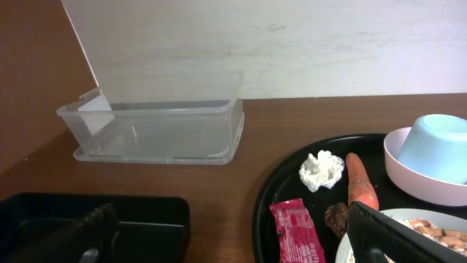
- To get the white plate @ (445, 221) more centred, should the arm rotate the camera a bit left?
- no
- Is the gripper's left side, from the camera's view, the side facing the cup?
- no
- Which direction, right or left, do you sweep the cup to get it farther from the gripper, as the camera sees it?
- right
